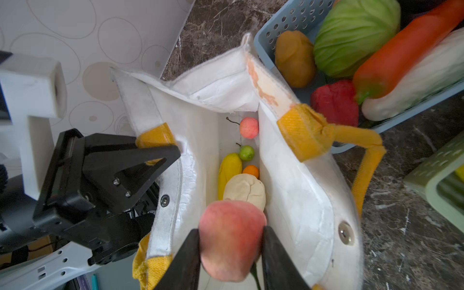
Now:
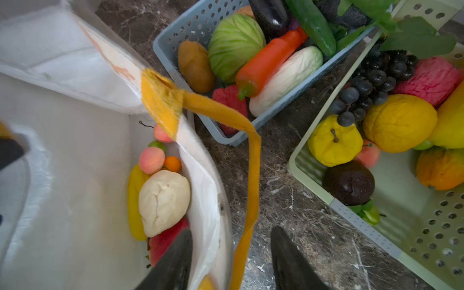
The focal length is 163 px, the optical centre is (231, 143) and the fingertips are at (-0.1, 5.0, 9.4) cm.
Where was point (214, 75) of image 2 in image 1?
[317, 68]
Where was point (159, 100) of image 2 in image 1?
[308, 135]
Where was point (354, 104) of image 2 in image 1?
out of view
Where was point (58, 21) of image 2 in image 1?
[230, 58]
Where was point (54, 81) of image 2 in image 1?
[200, 100]
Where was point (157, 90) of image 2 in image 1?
[310, 126]
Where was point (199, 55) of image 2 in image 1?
[301, 48]
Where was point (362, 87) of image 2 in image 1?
out of view
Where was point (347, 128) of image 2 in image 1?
out of view
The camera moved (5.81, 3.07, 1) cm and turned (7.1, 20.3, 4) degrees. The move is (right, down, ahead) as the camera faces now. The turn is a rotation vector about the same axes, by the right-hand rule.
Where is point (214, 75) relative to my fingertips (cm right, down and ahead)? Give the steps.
Same point in image 1: (317, 68)
Lens distortion: small
With the camera's turn undone = (317, 68) rotated by (-7.1, -20.3, -4) degrees = (247, 94)
Shift in x = 247 - 214 = 33 px
Pixels from centre = 247 - 231 = 16 px
Depth = (focal length * move right - pixels from centre * move ahead) / shift = (163 * 5.81 - 16 * 1) / 33 = (947.03 - 16) / 33 = 931.03 / 33 = 28.2 cm
Right of the camera: about -3.0 cm
Down from the camera: about -11.1 cm
From the fingertips = (right, down, depth) - fingertips = (-3.0, -11.1, 28.2) - (-0.1, 5.0, 9.4) = (-2.9, -16.1, 18.8) cm
Would the fingertips close on that exact spot? no
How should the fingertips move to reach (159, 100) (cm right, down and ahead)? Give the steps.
Same point in image 1: (308, 135)
Lens distortion: small
With the camera's turn undone = (308, 135) rotated by (-7.1, -20.3, -4) degrees = (245, 152)
Shift in x = 245 - 159 = 86 px
Pixels from centre = 245 - 231 = 14 px
Depth = (focal length * move right - pixels from centre * move ahead) / shift = (163 * 5.81 - 14 * 1) / 86 = (947.03 - 14) / 86 = 933.03 / 86 = 10.8 cm
Right of the camera: about -4.8 cm
Down from the camera: about -2.7 cm
From the fingertips = (right, down, depth) - fingertips = (-4.8, -2.7, 10.8) - (-0.1, 5.0, 9.4) = (-4.7, -7.7, 1.4) cm
Would the fingertips close on that exact spot? no
